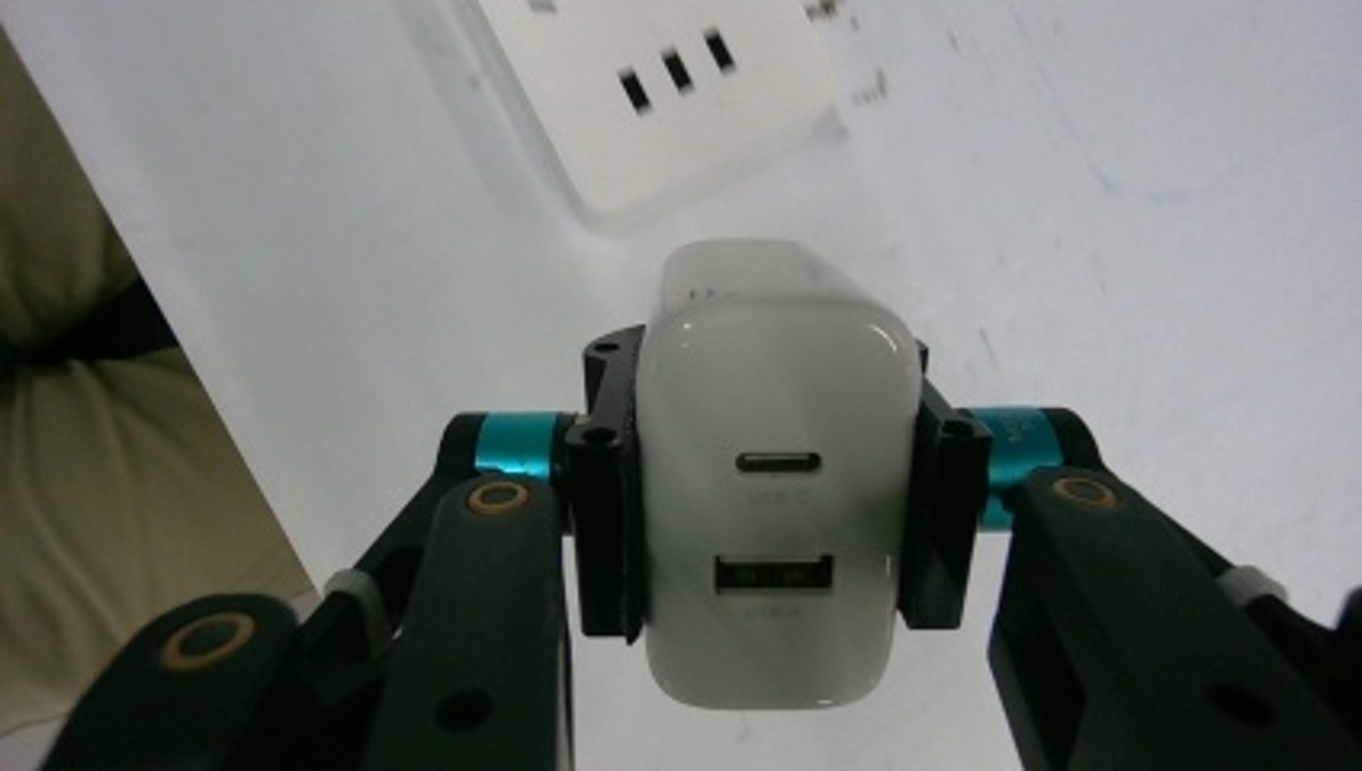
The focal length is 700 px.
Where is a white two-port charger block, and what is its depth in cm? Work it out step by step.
Pixel: (778, 383)
Opposite edges: (644, 475), (907, 475)
Apparent size = 907 - 644 = 263 px
Actual size ≈ 3.2 cm
Depth = focal length · actual size / apparent size = 700 · 3.2 / 263 = 8.5 cm
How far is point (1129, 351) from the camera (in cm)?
24.5
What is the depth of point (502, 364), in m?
0.227
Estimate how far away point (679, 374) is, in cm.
8.0
